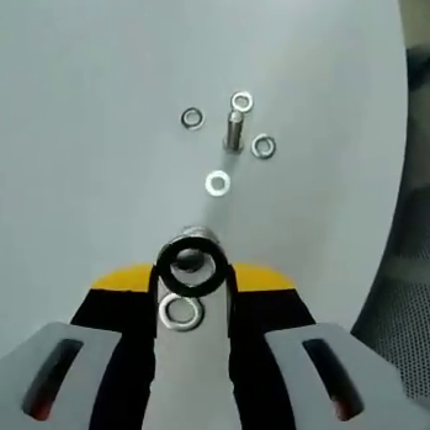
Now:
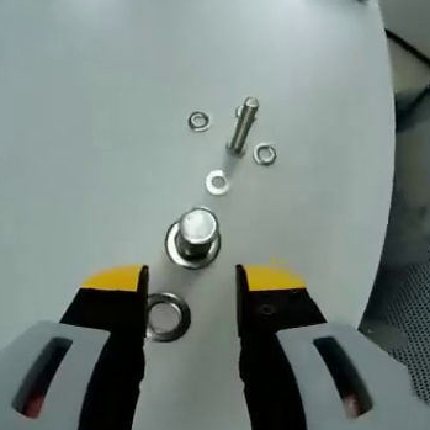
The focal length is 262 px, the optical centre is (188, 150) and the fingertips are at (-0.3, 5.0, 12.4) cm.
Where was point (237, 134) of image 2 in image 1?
[230, 137]
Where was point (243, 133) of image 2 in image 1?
[236, 136]
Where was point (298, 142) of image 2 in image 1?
[298, 128]
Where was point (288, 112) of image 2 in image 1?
[286, 95]
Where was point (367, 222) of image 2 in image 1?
[375, 199]
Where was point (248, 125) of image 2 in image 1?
[239, 131]
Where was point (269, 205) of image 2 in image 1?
[269, 200]
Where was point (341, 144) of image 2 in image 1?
[346, 123]
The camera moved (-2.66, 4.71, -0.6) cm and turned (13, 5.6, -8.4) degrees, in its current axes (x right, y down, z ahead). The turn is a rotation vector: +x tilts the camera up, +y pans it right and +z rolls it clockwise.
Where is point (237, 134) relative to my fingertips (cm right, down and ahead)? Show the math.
In image 1: (230, 137)
Lens distortion: small
With the camera's turn undone = (230, 137) rotated by (-13, -5.6, 8.4) degrees = (202, 201)
Disparity in y = 201 - 134 = 67 px
Pixels from centre = 201 - 150 = 51 px
Depth = (focal length * move down - pixels from centre * move ahead) / disparity = (262 * 4.71 - 51 * (-0.6)) / 67 = (1234.02 - (-30.6)) / 67 = 1264.62 / 67 = 18.9 cm
Right of the camera = (x - centre x) * depth / focal length = (237 - 188) * 18.9 / 262 = 3.5 cm
Down from the camera = (y - centre y) * depth / focal length = (134 - 150) * 18.9 / 262 = -1.2 cm
From the fingertips = (right, down, depth) - fingertips = (3.5, -1.2, 18.9) - (-0.3, 5.0, 12.4) = (3.8, -6.2, 6.5) cm
Would the fingertips close on that exact spot? no
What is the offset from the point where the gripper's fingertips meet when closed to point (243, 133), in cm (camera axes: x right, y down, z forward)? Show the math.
In image 1: (236, 136)
Lens distortion: small
With the camera's turn undone = (236, 136) rotated by (-13, -5.6, 8.4) degrees = (208, 201)
Disparity in y = 201 - 133 = 68 px
Pixels from centre = 201 - 150 = 51 px
Depth = (focal length * move down - pixels from centre * move ahead) / disparity = (262 * 4.71 - 51 * (-0.6)) / 68 = (1234.02 - (-30.6)) / 68 = 1264.62 / 68 = 18.6 cm
Right of the camera = (x - centre x) * depth / focal length = (243 - 188) * 18.6 / 262 = 3.9 cm
Down from the camera = (y - centre y) * depth / focal length = (133 - 150) * 18.6 / 262 = -1.2 cm
From the fingertips = (right, down, depth) - fingertips = (3.9, -1.2, 18.6) - (-0.3, 5.0, 12.4) = (4.2, -6.2, 6.2) cm
Would the fingertips close on that exact spot? no
